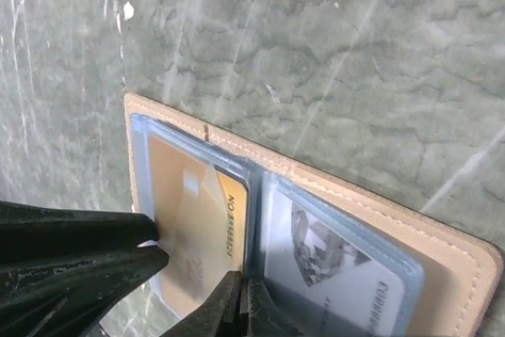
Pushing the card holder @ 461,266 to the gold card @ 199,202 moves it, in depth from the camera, farther
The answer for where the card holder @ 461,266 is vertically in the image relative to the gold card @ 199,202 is down.
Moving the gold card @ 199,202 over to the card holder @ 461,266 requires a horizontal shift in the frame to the right.
